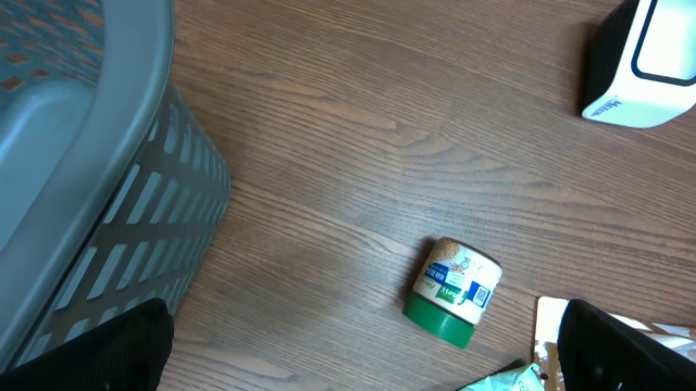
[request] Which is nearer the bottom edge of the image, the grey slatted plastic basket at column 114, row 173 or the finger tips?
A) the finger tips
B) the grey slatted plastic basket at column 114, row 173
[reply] A) the finger tips
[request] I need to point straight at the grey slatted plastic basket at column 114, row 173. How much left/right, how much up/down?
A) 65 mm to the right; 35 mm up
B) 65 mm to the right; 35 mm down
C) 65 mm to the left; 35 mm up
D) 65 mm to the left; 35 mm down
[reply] C) 65 mm to the left; 35 mm up
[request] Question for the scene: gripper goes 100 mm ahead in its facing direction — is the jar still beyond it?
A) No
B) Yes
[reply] B) Yes
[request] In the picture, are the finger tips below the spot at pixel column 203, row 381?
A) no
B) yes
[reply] A) no
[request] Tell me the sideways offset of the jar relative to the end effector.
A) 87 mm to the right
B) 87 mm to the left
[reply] A) 87 mm to the right
